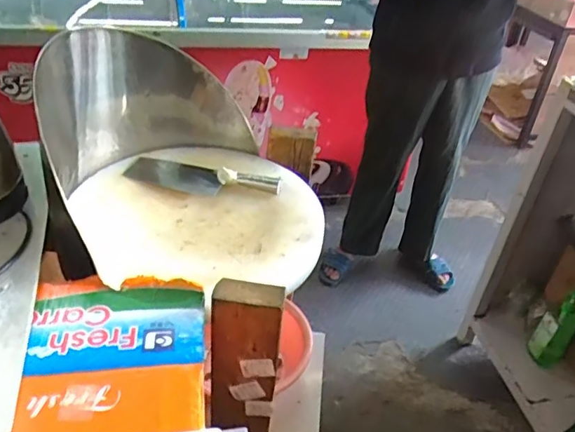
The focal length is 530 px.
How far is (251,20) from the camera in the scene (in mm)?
2474

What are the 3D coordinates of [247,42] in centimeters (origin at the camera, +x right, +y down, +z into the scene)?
(-14.6, -63.8, 194.4)

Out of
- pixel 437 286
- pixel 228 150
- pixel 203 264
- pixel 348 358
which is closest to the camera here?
pixel 203 264

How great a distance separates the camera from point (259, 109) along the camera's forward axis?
2.027 metres

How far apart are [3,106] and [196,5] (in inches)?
46.93

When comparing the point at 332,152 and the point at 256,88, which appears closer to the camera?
the point at 256,88

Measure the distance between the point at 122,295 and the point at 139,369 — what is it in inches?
5.38

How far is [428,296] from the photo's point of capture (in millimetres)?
2069

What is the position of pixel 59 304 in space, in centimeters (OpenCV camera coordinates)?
(-32.3, 12.6, 75.0)

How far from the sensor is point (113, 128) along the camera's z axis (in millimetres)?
1091

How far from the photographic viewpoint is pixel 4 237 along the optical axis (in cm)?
82.7

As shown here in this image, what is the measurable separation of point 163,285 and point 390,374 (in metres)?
1.107

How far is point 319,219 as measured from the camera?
1.000m

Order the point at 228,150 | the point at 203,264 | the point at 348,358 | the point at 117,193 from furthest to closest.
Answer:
1. the point at 348,358
2. the point at 228,150
3. the point at 117,193
4. the point at 203,264

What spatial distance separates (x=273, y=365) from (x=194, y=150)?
0.561 m

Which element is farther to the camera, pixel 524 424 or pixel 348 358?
pixel 348 358

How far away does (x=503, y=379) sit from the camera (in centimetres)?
162.6

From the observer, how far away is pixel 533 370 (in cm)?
158.4

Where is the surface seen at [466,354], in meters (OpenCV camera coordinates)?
(0.594, 0.459, 1.741)

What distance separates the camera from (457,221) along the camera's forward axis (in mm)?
2592

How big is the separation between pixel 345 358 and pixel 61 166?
1.121m

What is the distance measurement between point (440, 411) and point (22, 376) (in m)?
1.292

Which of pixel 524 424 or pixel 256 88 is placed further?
pixel 256 88
